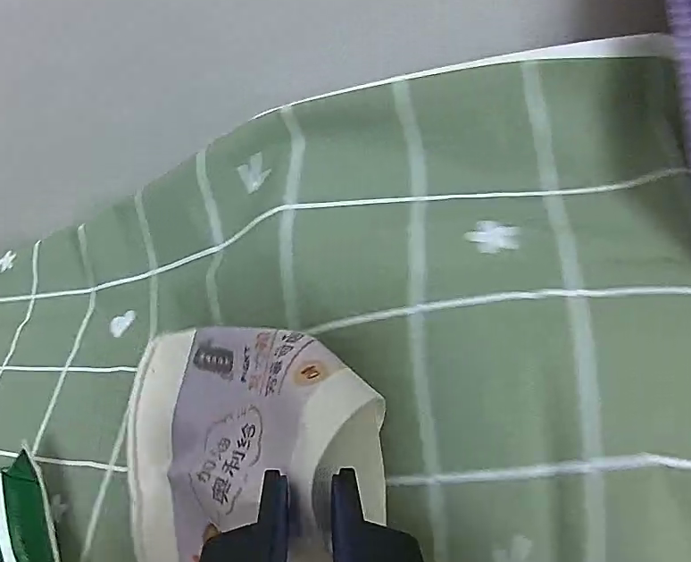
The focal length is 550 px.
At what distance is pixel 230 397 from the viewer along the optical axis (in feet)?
0.490

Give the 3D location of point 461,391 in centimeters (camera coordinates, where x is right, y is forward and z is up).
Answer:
(3.2, 14.5, -2.9)

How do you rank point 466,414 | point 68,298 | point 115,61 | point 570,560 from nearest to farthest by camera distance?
point 570,560, point 466,414, point 115,61, point 68,298

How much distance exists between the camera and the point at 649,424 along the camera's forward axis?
0.120 meters

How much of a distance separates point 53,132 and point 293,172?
136 mm

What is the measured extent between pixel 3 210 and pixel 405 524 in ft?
0.944

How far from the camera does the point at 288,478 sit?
0.416ft

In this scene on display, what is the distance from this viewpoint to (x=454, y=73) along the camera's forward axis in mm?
183

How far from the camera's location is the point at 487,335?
0.147 m

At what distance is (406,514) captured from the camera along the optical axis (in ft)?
0.479

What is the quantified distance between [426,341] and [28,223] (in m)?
0.259

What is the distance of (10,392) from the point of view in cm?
24.0

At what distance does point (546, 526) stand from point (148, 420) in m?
0.122

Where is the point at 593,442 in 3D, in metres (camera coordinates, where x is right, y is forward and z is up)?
(0.062, 0.122, -0.038)

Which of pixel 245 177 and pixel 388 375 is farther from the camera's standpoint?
pixel 245 177

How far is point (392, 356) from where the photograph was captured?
159 mm

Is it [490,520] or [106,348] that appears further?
[106,348]

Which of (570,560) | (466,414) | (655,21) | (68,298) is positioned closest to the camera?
(570,560)

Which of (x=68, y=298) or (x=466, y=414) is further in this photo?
(x=68, y=298)

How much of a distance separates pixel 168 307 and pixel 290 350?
0.119 m

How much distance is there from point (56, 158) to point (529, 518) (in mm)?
269

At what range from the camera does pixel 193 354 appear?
0.164 metres

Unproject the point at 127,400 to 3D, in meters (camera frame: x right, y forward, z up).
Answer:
(-0.095, 0.224, -0.051)
